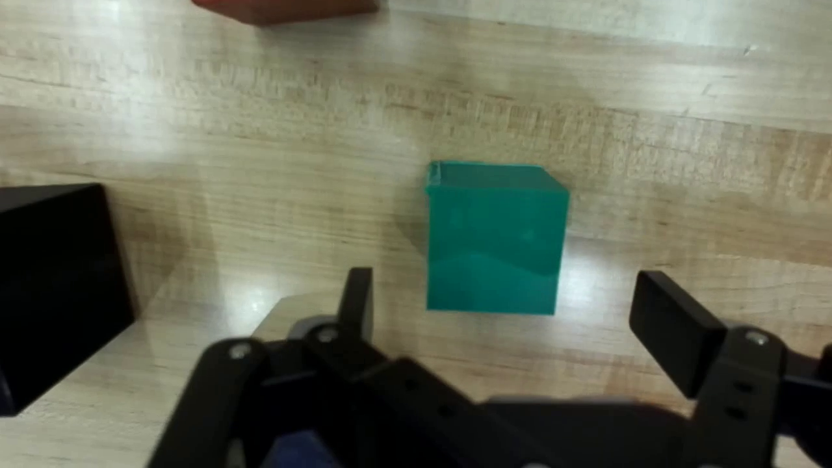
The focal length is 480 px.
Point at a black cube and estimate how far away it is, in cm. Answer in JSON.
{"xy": [65, 293], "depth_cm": 17.9}
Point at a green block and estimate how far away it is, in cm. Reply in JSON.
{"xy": [498, 203], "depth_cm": 14.5}
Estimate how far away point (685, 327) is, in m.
0.130
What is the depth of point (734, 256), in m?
0.200
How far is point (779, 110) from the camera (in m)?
0.183
